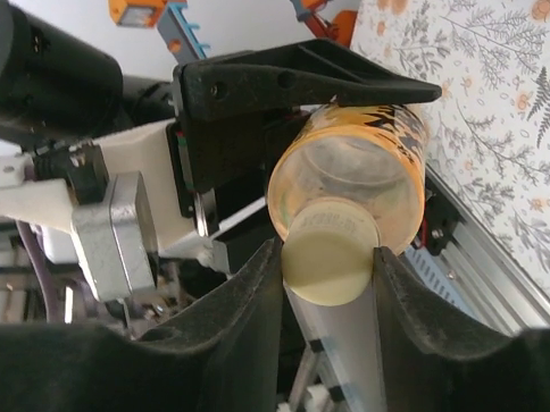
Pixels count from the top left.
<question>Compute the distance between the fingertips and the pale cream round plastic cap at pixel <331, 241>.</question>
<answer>0.8 cm</answer>
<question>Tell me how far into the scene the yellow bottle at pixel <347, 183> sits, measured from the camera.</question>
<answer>17.7 cm</answer>
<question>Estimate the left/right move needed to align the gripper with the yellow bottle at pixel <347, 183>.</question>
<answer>right 0.6 cm</answer>
